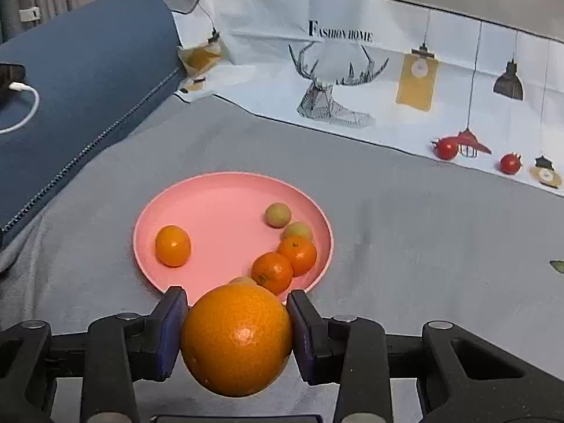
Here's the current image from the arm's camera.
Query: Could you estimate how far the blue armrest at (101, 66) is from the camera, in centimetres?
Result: It's 54.0 centimetres away.
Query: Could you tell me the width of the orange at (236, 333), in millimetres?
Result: Something like 31 millimetres.
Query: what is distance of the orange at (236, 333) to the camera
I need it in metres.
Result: The orange at (236, 333) sits about 0.113 metres away.
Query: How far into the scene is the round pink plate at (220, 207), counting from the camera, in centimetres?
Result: I'd say 48.8 centimetres.
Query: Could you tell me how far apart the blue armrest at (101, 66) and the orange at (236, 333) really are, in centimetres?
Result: Straight line: 50.9 centimetres.
